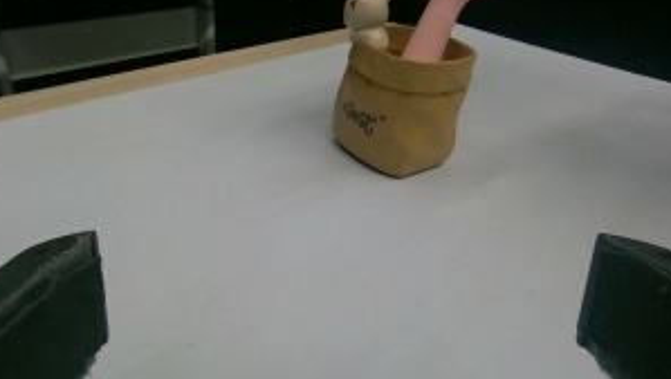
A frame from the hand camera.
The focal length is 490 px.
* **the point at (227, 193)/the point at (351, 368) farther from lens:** The point at (227, 193)
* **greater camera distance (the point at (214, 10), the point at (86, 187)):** The point at (214, 10)
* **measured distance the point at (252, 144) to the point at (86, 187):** 4.5 inches
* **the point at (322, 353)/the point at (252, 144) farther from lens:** The point at (252, 144)
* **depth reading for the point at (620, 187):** 14.0 inches
